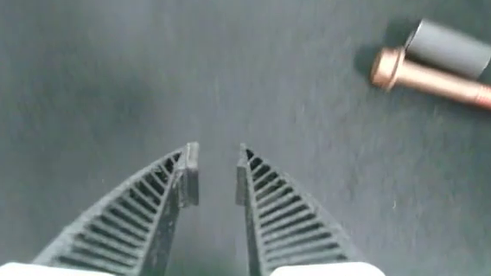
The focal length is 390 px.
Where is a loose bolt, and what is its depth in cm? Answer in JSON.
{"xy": [438, 84], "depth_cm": 18.2}
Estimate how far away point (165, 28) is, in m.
0.215
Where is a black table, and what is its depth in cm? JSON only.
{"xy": [80, 16], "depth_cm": 22.4}
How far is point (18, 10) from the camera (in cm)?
23.1
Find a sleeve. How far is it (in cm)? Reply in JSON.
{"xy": [451, 48], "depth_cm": 18.2}
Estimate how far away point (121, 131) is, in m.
0.211
